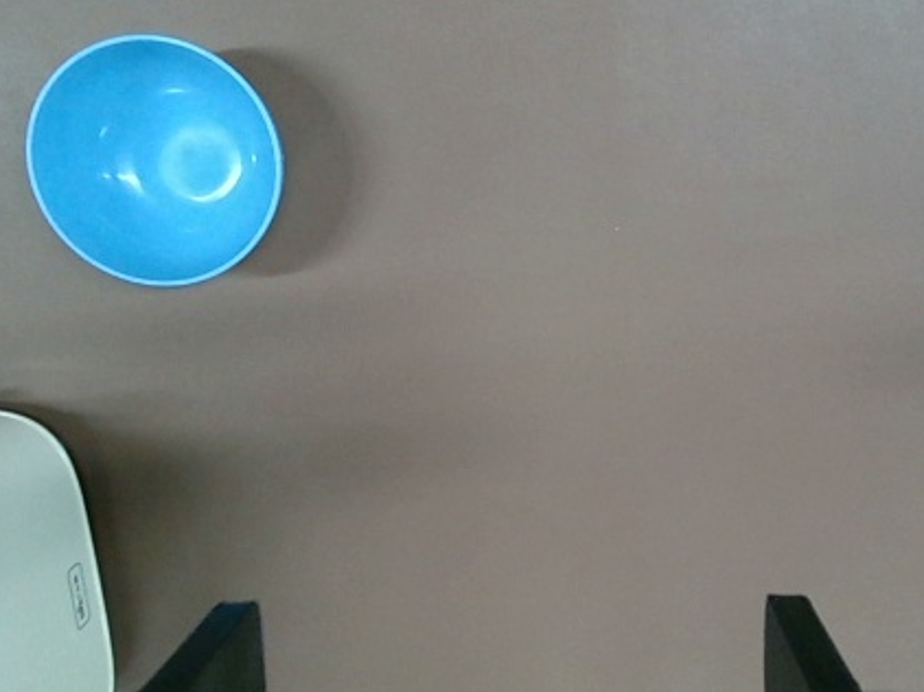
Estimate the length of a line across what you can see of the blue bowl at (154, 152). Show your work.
True size: about 13.5 cm
Edge pixels: (61, 67), (247, 253)
Size in the image = sqrt((247 - 61)^2 + (253 - 67)^2) = 263 px
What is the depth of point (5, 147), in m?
0.50
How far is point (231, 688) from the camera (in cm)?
13.6
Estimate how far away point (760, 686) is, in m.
0.60
